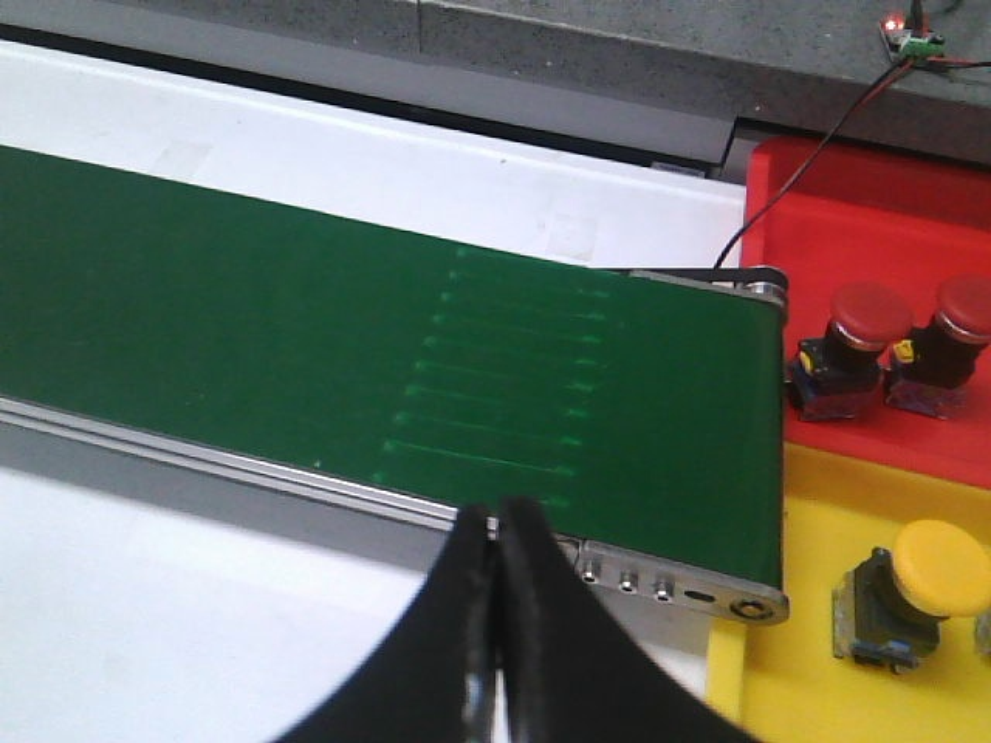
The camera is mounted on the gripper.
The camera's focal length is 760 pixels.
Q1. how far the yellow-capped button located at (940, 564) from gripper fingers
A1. 24.4 cm

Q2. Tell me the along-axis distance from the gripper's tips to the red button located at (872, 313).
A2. 25.3 cm

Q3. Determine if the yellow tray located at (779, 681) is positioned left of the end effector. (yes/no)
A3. No

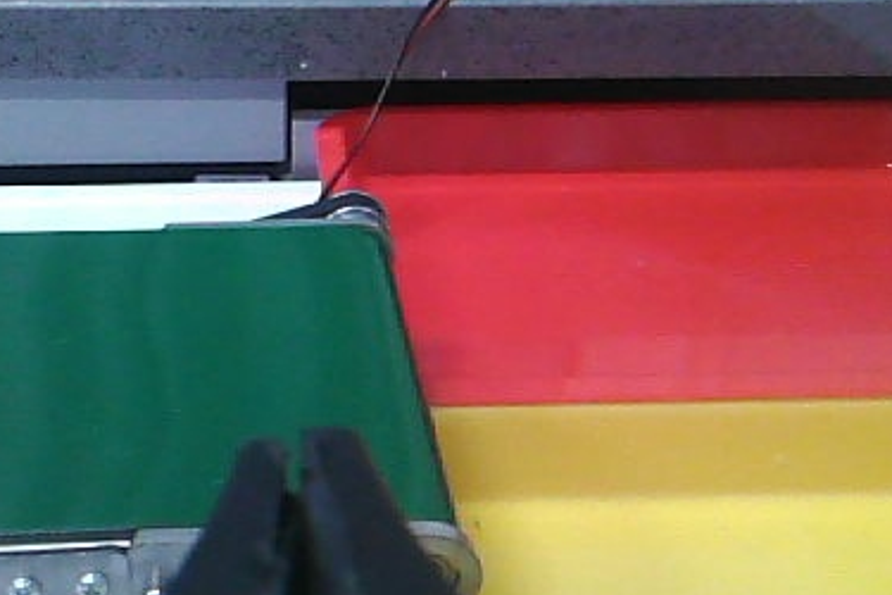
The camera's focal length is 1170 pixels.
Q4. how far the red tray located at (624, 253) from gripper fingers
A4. 44.4 cm

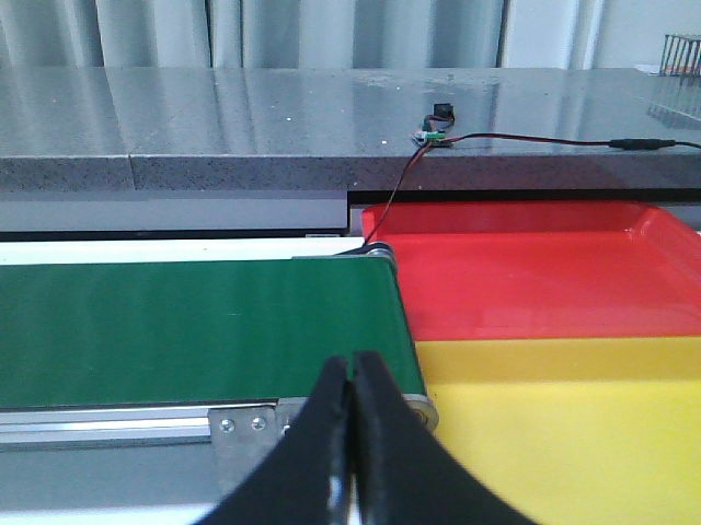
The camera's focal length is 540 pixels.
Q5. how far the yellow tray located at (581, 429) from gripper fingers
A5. 28.0 cm

